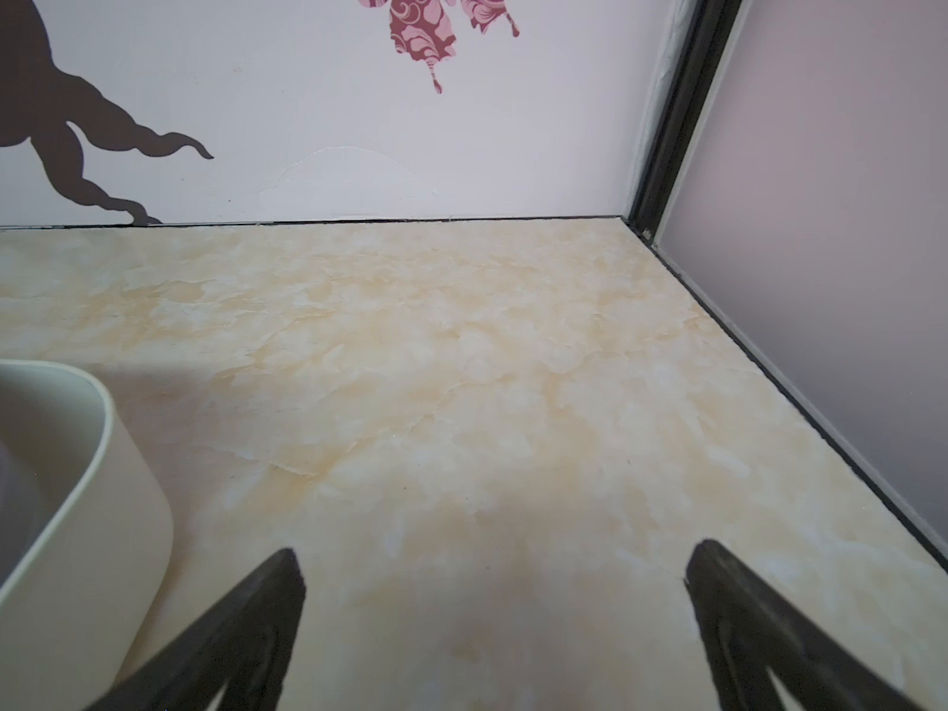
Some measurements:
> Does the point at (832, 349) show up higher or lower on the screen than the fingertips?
Higher
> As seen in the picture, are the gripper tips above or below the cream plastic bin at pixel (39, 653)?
Above
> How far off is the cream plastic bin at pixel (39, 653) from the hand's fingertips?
About 132 mm
